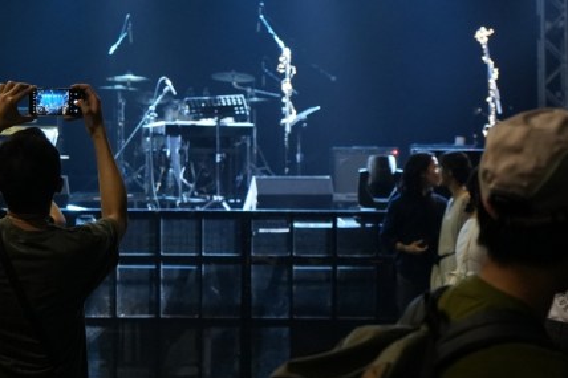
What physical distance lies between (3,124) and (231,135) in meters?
11.1

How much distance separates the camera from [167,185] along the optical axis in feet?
51.6

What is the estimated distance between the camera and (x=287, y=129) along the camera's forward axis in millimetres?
16005

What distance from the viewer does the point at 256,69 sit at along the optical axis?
18.5 m

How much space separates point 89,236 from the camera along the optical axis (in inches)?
135

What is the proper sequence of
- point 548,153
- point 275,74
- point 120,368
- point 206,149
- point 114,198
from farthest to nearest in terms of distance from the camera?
point 275,74, point 206,149, point 120,368, point 114,198, point 548,153

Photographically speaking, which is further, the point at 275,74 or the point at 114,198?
the point at 275,74

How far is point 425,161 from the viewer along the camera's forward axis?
8.10 m

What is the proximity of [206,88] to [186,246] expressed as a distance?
9.81 meters

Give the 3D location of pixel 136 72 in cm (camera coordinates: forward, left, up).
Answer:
(1855, 209, 165)

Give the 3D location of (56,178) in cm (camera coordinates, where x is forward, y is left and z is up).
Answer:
(347, 60, 3)

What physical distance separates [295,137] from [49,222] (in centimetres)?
1499

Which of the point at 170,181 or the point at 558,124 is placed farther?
the point at 170,181

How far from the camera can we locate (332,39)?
732 inches

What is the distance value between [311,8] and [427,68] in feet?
6.04

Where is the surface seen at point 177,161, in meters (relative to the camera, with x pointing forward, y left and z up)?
(14.99, 1.22, 0.32)

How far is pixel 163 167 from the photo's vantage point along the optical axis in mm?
15469

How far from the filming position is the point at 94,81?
60.0 ft

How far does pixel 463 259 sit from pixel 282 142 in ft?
43.9

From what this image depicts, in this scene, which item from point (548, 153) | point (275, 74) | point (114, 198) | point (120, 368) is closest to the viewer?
point (548, 153)

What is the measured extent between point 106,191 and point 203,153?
39.2 feet

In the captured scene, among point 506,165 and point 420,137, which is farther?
point 420,137

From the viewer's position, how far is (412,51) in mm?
18623
